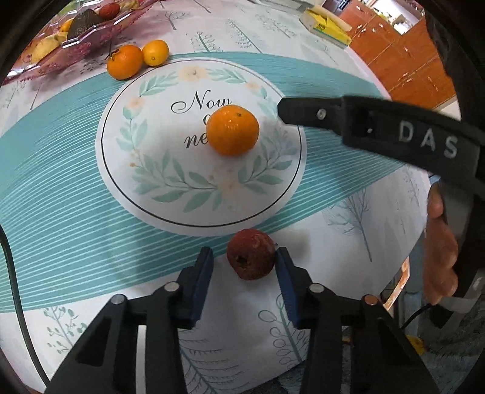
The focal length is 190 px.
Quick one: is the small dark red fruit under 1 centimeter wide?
No.
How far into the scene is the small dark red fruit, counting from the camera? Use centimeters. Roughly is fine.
11 centimeters.
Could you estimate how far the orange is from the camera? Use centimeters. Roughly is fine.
12 centimeters.
